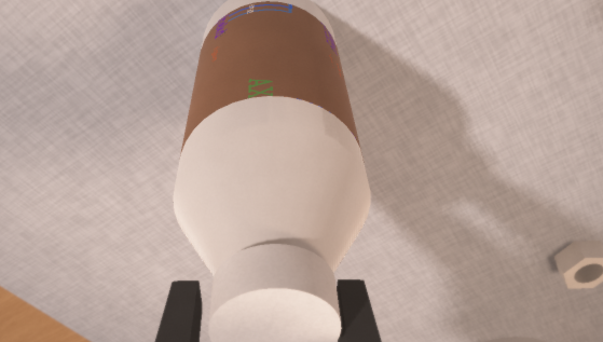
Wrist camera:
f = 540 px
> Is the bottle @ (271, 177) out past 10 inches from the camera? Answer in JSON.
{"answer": false}
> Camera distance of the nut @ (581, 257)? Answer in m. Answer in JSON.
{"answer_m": 0.302}
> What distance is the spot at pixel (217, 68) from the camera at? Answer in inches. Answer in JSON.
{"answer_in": 6.8}
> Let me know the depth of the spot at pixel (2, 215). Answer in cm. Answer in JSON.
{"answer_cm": 27.6}
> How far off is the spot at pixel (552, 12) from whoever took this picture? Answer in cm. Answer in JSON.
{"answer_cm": 22.7}
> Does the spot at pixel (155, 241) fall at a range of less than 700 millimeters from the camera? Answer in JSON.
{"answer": true}
